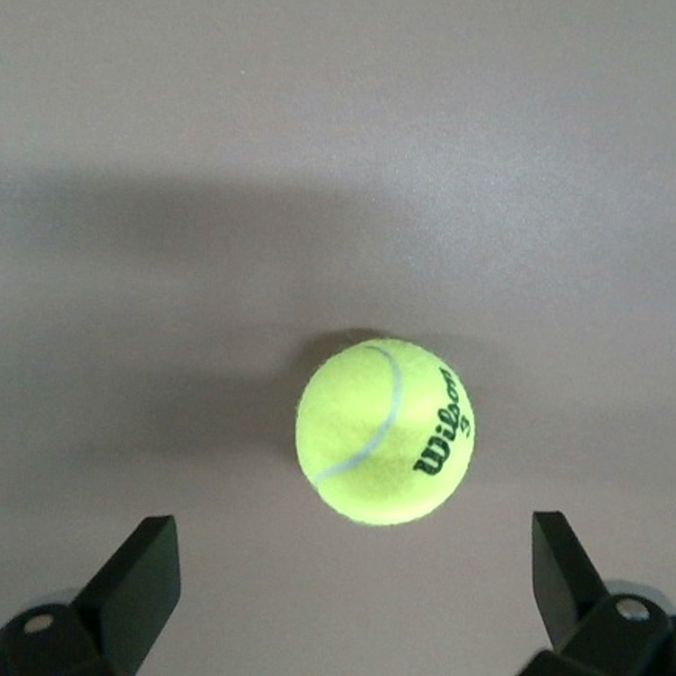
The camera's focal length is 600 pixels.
How far is the tennis ball at (386, 418) beyond where the jaws currently end, along the gripper axis in centimeters?
Answer: 4.4 centimeters
Where is the tennis ball at (386, 418) vertically relative to where my hand is pointing, in the wrist camera image in centimeters?
Answer: Up: 1.6 centimeters
Exercise: find the lateral displacement from the fingertips to the tennis ball at (386, 418). [centimeters]
Answer: Right: 0.8 centimeters
